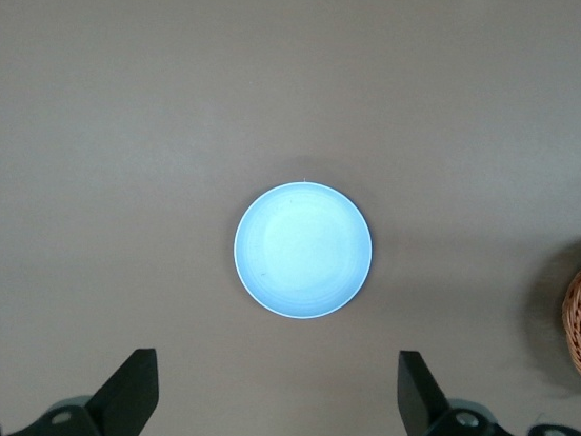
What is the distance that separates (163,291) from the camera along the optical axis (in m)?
0.62

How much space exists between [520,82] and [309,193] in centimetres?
35.0

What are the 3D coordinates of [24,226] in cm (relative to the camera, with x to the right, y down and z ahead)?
(-40.2, 1.4, 62.5)

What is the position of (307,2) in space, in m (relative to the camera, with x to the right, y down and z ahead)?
(0.025, -0.312, 0.590)

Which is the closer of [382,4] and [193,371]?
[382,4]

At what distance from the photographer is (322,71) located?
0.60 metres

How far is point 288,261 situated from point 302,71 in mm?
281

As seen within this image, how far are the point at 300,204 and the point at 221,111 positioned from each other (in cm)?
18.0

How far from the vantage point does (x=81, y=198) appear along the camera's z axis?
61.9cm

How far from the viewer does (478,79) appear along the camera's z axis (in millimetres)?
589

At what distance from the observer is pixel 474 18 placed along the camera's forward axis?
0.58m

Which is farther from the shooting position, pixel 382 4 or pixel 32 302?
pixel 32 302

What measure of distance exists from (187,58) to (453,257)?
0.49 metres

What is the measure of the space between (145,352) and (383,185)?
50.6 cm

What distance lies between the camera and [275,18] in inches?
23.36

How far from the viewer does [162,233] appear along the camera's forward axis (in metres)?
0.62

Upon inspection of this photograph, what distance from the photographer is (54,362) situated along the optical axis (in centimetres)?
63.6

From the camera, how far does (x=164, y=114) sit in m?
0.61

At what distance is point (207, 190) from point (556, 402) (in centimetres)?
62.8

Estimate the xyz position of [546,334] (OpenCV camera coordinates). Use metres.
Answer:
(0.393, 0.179, 0.608)
